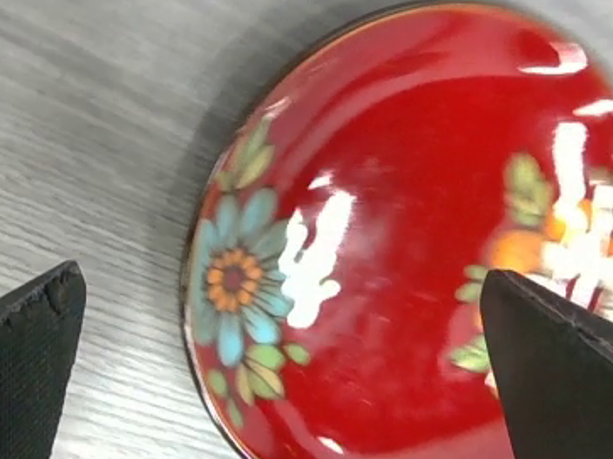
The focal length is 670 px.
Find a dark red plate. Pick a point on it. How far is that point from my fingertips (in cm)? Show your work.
Where the fingertips would meet: pixel (289, 282), depth ≈ 14.9 cm
Dark red plate: pixel (450, 142), depth ≈ 20.1 cm
Forward = object depth - fingertip depth = 20.1 - 14.9 = 5.2 cm
Right of the fingertips ≈ 4.8 cm
Down from the fingertips ≈ -3.6 cm
Straight-line distance = √(forward² + right² + down²) = √(5.2² + 4.8² + (-3.6)²) = 7.9 cm
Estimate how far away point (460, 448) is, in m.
0.22
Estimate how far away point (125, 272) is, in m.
0.18
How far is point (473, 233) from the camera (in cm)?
21.2
